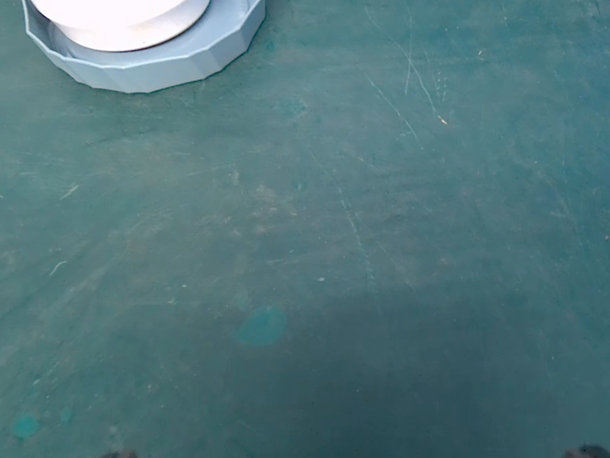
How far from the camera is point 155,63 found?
24.2 cm

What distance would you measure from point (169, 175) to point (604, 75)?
261 mm

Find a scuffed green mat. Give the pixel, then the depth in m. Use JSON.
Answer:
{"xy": [395, 194], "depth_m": 0.220}

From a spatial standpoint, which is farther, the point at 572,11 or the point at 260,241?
the point at 572,11

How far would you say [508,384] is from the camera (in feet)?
0.552

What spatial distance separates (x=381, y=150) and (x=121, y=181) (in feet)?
0.428

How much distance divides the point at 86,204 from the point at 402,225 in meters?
0.149

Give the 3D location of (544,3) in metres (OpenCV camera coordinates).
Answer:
(0.169, -0.147, 0.309)

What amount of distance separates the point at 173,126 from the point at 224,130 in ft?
0.090

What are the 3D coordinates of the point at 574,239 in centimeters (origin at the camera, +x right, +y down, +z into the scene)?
(12.7, 0.4, 20.4)

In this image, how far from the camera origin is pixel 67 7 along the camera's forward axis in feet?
0.764

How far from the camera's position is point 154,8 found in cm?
24.2

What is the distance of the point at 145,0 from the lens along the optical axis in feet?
0.773

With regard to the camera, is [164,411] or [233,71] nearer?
[164,411]

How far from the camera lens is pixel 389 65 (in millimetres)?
275

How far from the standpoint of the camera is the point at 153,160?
236mm

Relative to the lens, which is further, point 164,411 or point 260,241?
point 260,241

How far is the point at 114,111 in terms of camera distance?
25.5 centimetres
